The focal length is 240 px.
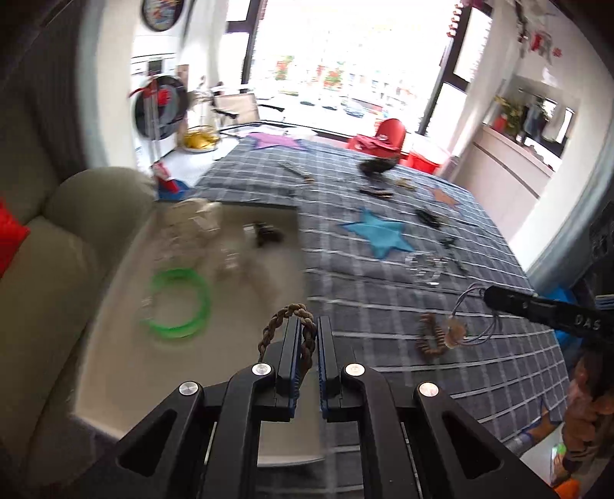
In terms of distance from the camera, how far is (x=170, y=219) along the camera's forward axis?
0.814 feet

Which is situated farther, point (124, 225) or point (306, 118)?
point (306, 118)

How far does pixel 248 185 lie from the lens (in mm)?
394

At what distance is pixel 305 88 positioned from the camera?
173.0cm

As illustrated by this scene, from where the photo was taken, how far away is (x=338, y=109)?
186.3 centimetres

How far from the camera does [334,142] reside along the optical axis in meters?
1.932

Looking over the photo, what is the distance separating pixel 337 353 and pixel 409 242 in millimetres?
328

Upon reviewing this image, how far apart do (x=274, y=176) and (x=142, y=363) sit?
385mm

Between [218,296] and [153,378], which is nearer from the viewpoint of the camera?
[153,378]

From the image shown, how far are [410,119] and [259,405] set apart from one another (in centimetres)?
249.4

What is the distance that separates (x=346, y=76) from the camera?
63.98 inches

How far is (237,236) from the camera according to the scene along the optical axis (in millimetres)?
296

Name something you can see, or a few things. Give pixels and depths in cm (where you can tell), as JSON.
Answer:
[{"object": "bright green plastic bangle", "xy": [178, 303]}, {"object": "brown braided cord bracelet", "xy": [309, 334]}, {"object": "shallow beige tray", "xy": [114, 345], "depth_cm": 16.2}]

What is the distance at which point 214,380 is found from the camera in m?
0.173

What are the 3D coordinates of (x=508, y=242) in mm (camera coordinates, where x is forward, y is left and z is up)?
(1259, -1437, 150)

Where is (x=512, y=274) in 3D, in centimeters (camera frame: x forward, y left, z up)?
(39.1, -46.2, -2.7)

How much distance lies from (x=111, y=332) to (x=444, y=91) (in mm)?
2613

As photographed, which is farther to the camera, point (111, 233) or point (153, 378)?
point (111, 233)
